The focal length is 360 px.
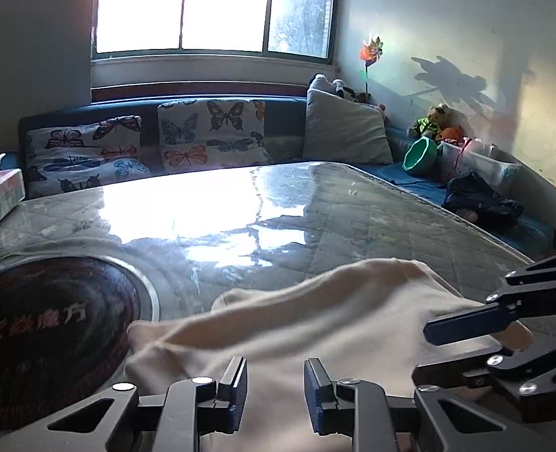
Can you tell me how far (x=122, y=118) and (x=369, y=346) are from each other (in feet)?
5.967

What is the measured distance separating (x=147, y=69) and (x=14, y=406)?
8.642 ft

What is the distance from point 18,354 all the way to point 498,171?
2.043 m

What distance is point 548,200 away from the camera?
161.0 cm

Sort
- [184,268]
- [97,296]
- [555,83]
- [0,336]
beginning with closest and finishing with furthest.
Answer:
[0,336] → [97,296] → [184,268] → [555,83]

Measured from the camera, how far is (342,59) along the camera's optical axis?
9.799ft

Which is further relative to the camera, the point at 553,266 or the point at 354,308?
the point at 354,308

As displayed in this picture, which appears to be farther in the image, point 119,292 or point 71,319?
point 119,292

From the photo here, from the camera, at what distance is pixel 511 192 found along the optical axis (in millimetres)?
1785

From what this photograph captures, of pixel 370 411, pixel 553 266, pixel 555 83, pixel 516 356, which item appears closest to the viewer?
pixel 370 411

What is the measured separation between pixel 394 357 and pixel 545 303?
105mm

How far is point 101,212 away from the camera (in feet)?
1.506

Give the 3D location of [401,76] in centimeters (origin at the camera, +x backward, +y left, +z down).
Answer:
(-246.9, -92.3, -116.2)

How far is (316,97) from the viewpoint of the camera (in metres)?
2.201

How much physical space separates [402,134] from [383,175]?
60.5cm

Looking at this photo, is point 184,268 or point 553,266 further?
point 184,268

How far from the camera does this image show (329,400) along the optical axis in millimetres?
101

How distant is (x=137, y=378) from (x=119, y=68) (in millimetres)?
2620

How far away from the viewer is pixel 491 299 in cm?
19.1

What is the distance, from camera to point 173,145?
181.4 centimetres

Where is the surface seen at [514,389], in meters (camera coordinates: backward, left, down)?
(-0.119, -0.104, 0.067)

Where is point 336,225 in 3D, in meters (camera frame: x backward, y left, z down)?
(-0.464, -0.076, -0.002)

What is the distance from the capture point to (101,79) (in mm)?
2189
